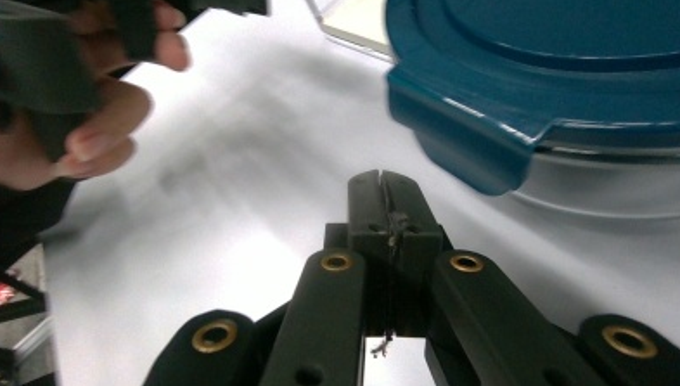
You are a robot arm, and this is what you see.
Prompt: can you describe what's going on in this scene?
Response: a black gripper with its jaws closed is reaching over a white tabletop, next to a clear container with a blue lid. on the left, someone's hand is holding a dark device, and part of the floor shows past the table's edge.

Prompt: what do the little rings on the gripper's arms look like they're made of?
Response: brass or a similar gold-coloured metal

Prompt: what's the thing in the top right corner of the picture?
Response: it's a round container with a dark blue clip-on lid.

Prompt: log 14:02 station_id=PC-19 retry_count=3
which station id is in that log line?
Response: the station id is PC-19.

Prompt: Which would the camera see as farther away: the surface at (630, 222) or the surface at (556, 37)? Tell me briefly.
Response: The surface at (630, 222).

